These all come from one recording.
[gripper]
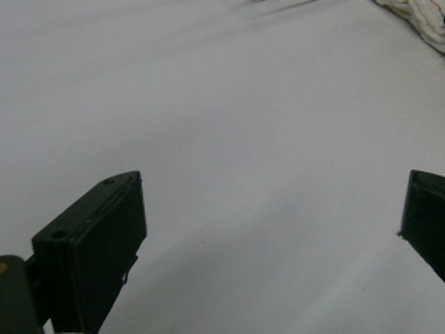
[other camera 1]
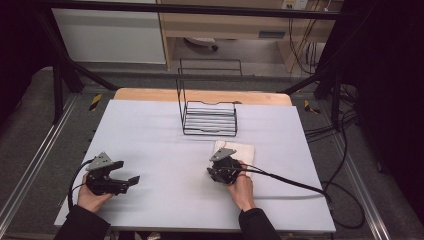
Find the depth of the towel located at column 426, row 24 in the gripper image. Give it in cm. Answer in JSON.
{"answer_cm": 25.2}
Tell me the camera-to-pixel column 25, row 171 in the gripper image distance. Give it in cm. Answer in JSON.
{"answer_cm": 14.6}
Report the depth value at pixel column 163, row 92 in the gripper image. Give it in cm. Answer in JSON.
{"answer_cm": 18.7}
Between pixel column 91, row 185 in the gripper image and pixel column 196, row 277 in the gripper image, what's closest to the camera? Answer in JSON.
{"answer": "pixel column 196, row 277 in the gripper image"}
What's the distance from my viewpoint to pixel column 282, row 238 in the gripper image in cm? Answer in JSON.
{"answer_cm": 13.6}
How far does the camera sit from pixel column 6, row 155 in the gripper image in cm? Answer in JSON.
{"answer_cm": 15.1}
